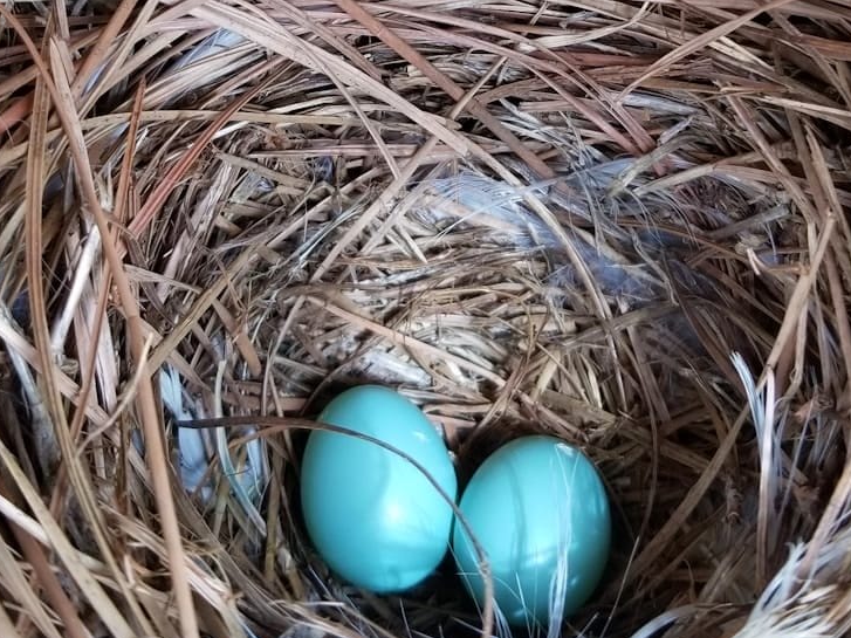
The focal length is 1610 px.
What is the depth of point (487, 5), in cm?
15.7
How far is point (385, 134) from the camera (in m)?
0.164
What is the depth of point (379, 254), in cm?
17.1
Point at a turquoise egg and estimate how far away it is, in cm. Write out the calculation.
Position in the image: (378, 491)
Endpoints: (364, 385), (391, 591)
Size in pixels = √((391 − 364)² + (591 − 385)²) = 208 px
Physical size ≈ 2.0 cm
Depth = focal length × physical size ÷ size in pixels = 1610 × 2.0 ÷ 208 = 15.5 cm
